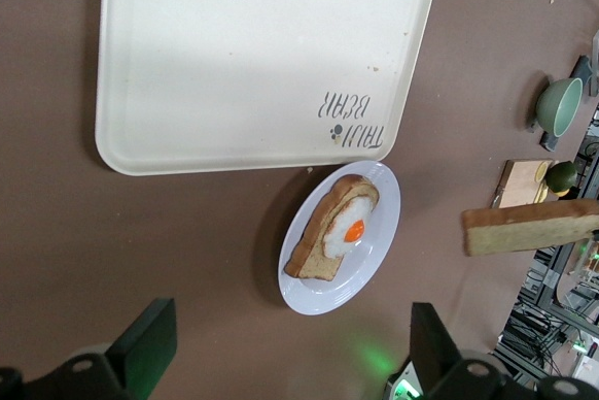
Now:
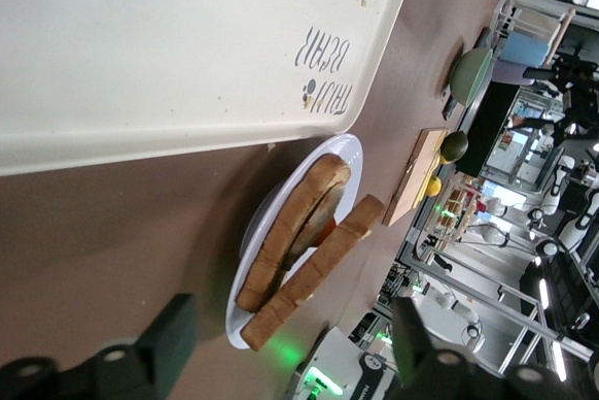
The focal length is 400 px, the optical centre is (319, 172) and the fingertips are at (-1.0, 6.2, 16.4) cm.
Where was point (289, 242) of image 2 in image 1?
[319, 232]
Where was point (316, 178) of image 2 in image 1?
[338, 190]
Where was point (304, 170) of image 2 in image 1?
[329, 184]
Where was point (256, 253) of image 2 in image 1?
[298, 239]
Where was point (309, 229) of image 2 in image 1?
[335, 225]
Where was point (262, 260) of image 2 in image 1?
[301, 244]
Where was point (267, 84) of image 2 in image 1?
[297, 129]
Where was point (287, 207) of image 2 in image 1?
[318, 209]
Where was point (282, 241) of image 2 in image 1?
[314, 231]
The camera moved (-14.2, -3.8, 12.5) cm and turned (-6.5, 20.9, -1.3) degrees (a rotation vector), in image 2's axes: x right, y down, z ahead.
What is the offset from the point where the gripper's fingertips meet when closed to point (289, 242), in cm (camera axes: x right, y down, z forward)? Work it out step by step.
Same point in image 1: (319, 232)
Lens distortion: small
With the camera's turn undone = (319, 232) rotated by (6.5, -20.9, 1.3) degrees = (166, 187)
Parallax in x = 166 - 289 = -123 px
Pixels from centre = 166 - 319 = -153 px
Depth = (focal length * move right - pixels from centre * move ahead) / parallax = (400 * (-14.2) - (-153) * 12.5) / (-123) = (-5680 - (-1912.5)) / (-123) = -3767.5 / (-123) = 30.6 cm
Right of the camera = (x - centre x) * depth / focal length = (289 - 319) * 30.6 / 400 = -2.3 cm
Down from the camera = (y - centre y) * depth / focal length = (242 - 172) * 30.6 / 400 = 5.4 cm
From the fingertips = (right, down, depth) - fingertips = (-2.3, 5.4, 30.6) - (-1.0, 6.2, 16.4) = (-1.3, -0.8, 14.2) cm
Between the fingers? no
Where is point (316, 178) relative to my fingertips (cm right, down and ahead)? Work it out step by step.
Same point in image 1: (338, 190)
Lens distortion: small
With the camera's turn undone = (338, 190) rotated by (6.5, -20.9, 1.3) degrees = (187, 143)
Parallax in x = 187 - 316 = -129 px
Pixels from centre = 187 - 319 = -132 px
Depth = (focal length * move right - pixels from centre * move ahead) / parallax = (400 * (-14.2) - (-132) * 12.5) / (-129) = (-5680 - (-1650)) / (-129) = -4030 / (-129) = 31.2 cm
Right of the camera = (x - centre x) * depth / focal length = (316 - 319) * 31.2 / 400 = -0.2 cm
Down from the camera = (y - centre y) * depth / focal length = (178 - 172) * 31.2 / 400 = 0.5 cm
From the fingertips = (right, down, depth) - fingertips = (-0.2, 0.5, 31.2) - (-1.0, 6.2, 16.4) = (0.8, -5.7, 14.8) cm
Between the fingers? no
